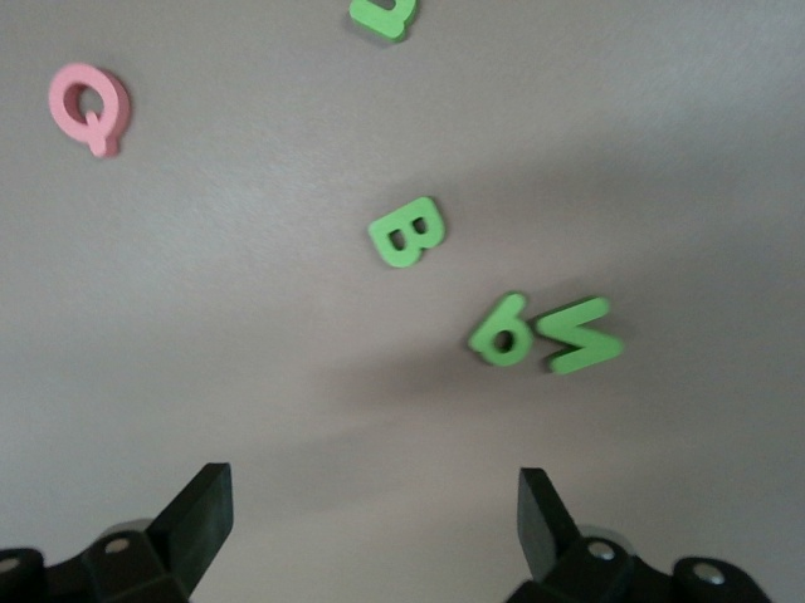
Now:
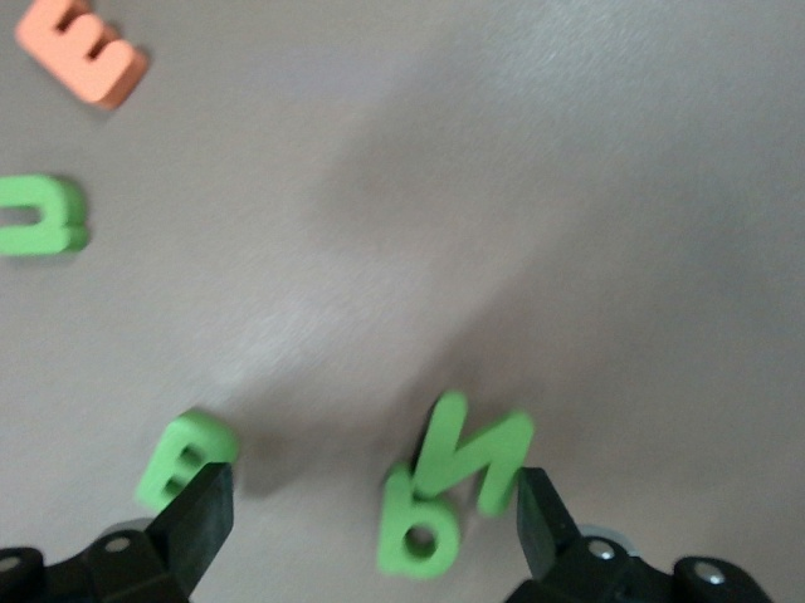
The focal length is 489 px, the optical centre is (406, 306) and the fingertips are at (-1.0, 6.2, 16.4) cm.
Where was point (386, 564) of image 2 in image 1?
[476, 343]
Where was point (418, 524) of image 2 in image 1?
[510, 330]
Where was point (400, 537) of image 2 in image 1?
[495, 332]
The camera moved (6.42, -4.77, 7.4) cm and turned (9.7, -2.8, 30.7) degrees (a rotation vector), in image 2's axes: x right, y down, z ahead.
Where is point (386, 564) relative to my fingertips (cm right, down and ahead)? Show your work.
Match in image 1: (476, 343)
Lens distortion: small
Without the rotation = (476, 343) rotated by (-9.7, 2.8, -30.7) degrees = (533, 376)
Parallax in y = 376 - 564 = -188 px
Pixels from centre = 376 - 306 = 70 px
Depth = (focal length * move down - pixels from centre * move ahead) / parallax = (489 * (-4.77) - 70 * 7.4) / (-188) = (-2332.53 - 518) / (-188) = -2850.53 / (-188) = 15.2 cm
Right of the camera = (x - centre x) * depth / focal length = (386 - 406) * 15.2 / 489 = -0.6 cm
Down from the camera = (y - centre y) * depth / focal length = (564 - 306) * 15.2 / 489 = 8.0 cm
Offset = (right, down, depth) - fingertips = (-0.6, 8.0, 15.2) - (-1.0, 6.2, 16.4) = (0.4, 1.8, -1.2) cm
Would the fingertips close on that exact spot? maybe
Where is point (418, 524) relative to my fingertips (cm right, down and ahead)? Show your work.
Match in image 1: (510, 330)
Lens distortion: small
Without the rotation = (510, 330) rotated by (-9.7, 2.8, -30.7) degrees = (555, 346)
Parallax in y = 346 - 524 = -178 px
Pixels from centre = 346 - 306 = 40 px
Depth = (focal length * move down - pixels from centre * move ahead) / parallax = (489 * (-4.77) - 40 * 7.4) / (-178) = (-2332.53 - 296) / (-178) = -2628.53 / (-178) = 14.8 cm
Right of the camera = (x - centre x) * depth / focal length = (418 - 406) * 14.8 / 489 = 0.4 cm
Down from the camera = (y - centre y) * depth / focal length = (524 - 306) * 14.8 / 489 = 6.6 cm
Offset = (right, down, depth) - fingertips = (0.4, 6.6, 14.8) - (-1.0, 6.2, 16.4) = (1.4, 0.4, -1.6) cm
Would the fingertips close on that exact spot? yes
